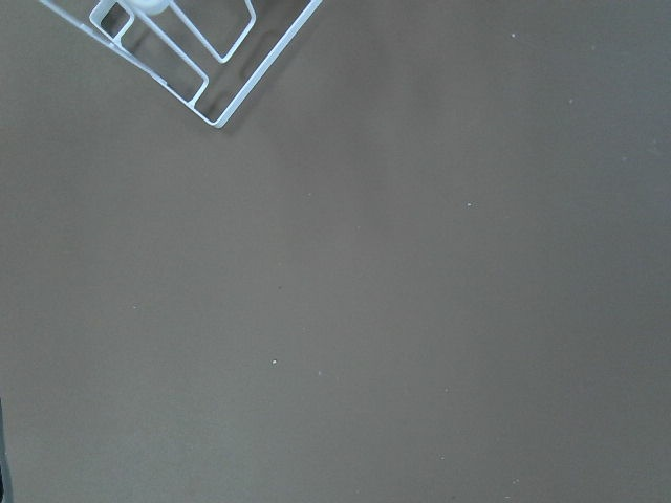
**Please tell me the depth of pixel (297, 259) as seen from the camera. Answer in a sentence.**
Pixel (297, 259) is at a depth of 395 mm.

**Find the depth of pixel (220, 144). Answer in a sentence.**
The distance between the camera and pixel (220, 144) comes out to 392 mm.

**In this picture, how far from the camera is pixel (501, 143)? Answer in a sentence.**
Seen from the camera, pixel (501, 143) lies at a depth of 377 mm.

